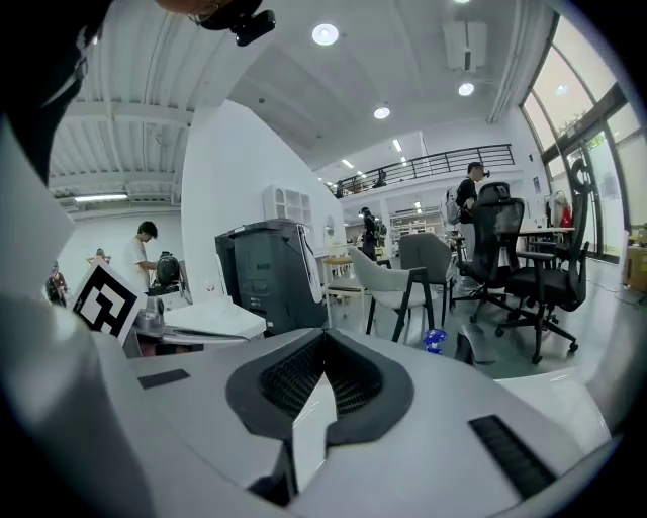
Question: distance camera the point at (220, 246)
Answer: Around 140.2 centimetres.

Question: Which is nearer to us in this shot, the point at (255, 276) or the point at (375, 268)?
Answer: The nearer one is the point at (375, 268).

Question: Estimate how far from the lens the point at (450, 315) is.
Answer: Somewhere near 117.7 centimetres.

